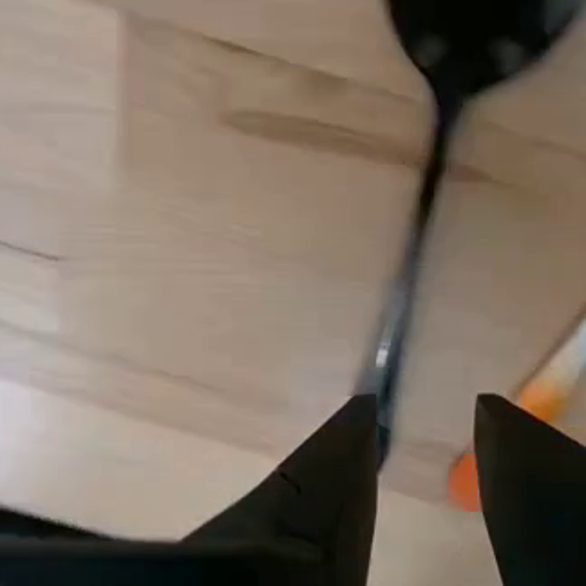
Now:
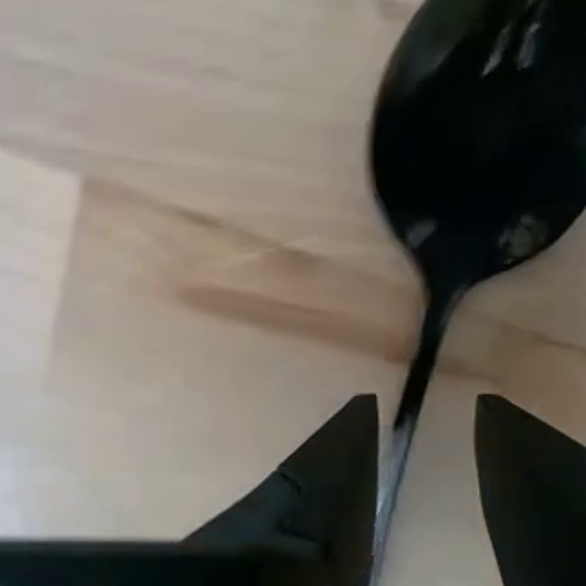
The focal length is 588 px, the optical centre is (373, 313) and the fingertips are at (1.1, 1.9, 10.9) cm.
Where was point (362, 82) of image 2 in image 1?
out of view
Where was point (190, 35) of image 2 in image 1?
out of view
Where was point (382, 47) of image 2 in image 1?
out of view
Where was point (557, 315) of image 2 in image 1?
[551, 120]
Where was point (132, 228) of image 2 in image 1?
[174, 60]
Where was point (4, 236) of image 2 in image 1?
[61, 73]
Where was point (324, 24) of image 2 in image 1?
out of view
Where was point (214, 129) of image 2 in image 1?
out of view
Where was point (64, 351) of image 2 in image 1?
[129, 175]
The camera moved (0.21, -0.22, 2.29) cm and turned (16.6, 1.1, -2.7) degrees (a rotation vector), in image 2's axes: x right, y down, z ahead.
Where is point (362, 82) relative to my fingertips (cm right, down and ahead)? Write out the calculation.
Match in image 1: out of view, so can't triangulate
Estimated depth ≈ 9.3 cm
Right of the camera = (x - centre x) × depth / focal length = (362 - 373) × 9.3 / 588 = -0.2 cm
Down from the camera = (y - centre y) × depth / focal length = (82 - 313) × 9.3 / 588 = -3.7 cm
From the fingertips = (right, down, depth) - fingertips = (-0.2, -3.7, 9.3) - (1.1, 1.9, 10.9) = (-1.3, -5.6, -1.6) cm
Would the fingertips close on that exact spot? no
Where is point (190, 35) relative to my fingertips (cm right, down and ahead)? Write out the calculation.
Match in image 1: out of view, so can't triangulate
Estimated depth ≈ 9.6 cm
Right of the camera = (x - centre x) × depth / focal length = (190 - 373) × 9.6 / 588 = -3.0 cm
Down from the camera = (y - centre y) × depth / focal length = (35 - 313) × 9.6 / 588 = -4.5 cm
From the fingertips = (right, down, depth) - fingertips = (-3.0, -4.5, 9.6) - (1.1, 1.9, 10.9) = (-4.1, -6.4, -1.3) cm
Would the fingertips close on that exact spot? no
